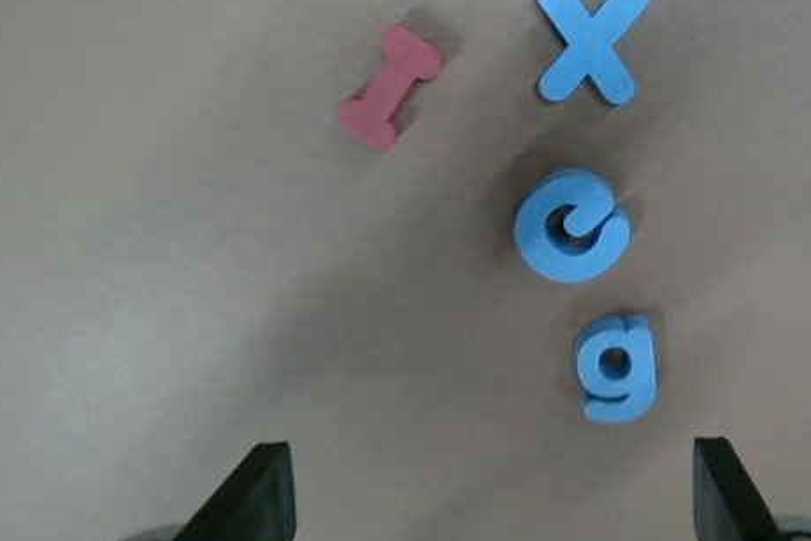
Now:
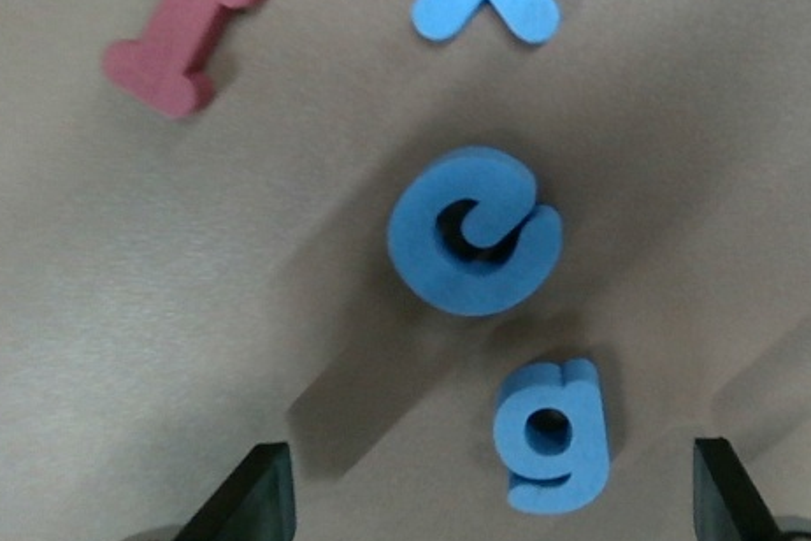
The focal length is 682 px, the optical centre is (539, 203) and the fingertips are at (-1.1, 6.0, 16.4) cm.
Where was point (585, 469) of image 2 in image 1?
[639, 391]
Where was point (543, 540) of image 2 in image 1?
[606, 444]
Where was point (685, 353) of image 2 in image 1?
[710, 311]
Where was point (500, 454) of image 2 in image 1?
[580, 378]
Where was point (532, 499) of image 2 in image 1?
[601, 412]
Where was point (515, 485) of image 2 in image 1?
[589, 402]
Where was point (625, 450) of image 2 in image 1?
[668, 377]
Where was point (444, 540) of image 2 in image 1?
[535, 443]
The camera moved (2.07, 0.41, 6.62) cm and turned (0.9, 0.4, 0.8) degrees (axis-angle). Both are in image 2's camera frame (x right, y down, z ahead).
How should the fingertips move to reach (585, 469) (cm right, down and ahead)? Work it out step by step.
Same point in image 1: (639, 391)
Lens distortion: small
Without the rotation = (639, 391) rotated by (-0.9, -0.4, -0.8) degrees = (637, 401)
Shift in y = 401 - 469 = -68 px
Pixels from centre = 401 - 203 = 198 px
Depth = (focal length × move down - pixels from centre × move ahead) / shift = (682 × 0.41 - 198 × 6.62) / (-68) = (279.62 - 1310.76) / (-68) = -1031.14 / (-68) = 15.2 cm
Right of the camera = (x - centre x) × depth / focal length = (585 - 539) × 15.2 / 682 = 1.0 cm
Down from the camera = (y - centre y) × depth / focal length = (469 - 203) × 15.2 / 682 = 5.9 cm
Offset = (right, down, depth) - fingertips = (1.0, 5.9, 15.2) - (-1.1, 6.0, 16.4) = (2.1, -0.1, -1.2) cm
Between the fingers? maybe
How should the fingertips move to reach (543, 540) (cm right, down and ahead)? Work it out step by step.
Same point in image 1: (606, 444)
Lens distortion: small
Without the rotation = (606, 444) rotated by (-0.9, -0.4, -0.8) degrees = (605, 455)
Shift in y = 455 - 540 = -85 px
Pixels from centre = 455 - 203 = 252 px
Depth = (focal length × move down - pixels from centre × move ahead) / shift = (682 × 0.41 - 252 × 6.62) / (-85) = (279.62 - 1668.24) / (-85) = -1388.62 / (-85) = 16.3 cm
Right of the camera = (x - centre x) × depth / focal length = (543 - 539) × 16.3 / 682 = 0.1 cm
Down from the camera = (y - centre y) × depth / focal length = (540 - 203) × 16.3 / 682 = 8.1 cm
Offset = (right, down, depth) - fingertips = (0.1, 8.1, 16.3) - (-1.1, 6.0, 16.4) = (1.2, 2.1, -0.1) cm
Between the fingers? no
